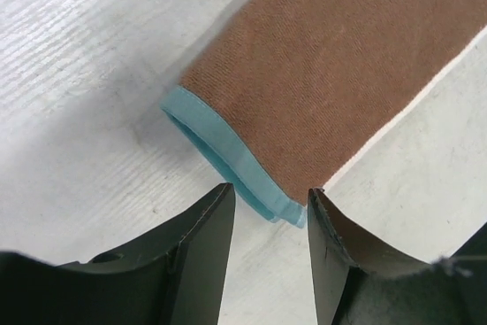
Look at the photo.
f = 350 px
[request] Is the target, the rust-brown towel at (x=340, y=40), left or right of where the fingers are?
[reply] Right
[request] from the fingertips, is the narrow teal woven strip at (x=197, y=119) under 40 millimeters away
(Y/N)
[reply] N
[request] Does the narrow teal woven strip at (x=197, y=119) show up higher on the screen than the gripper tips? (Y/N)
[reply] Y
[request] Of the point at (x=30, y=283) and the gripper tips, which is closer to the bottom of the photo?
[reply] The point at (x=30, y=283)
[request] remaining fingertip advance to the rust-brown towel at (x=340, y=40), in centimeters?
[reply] Around 11.6 centimeters
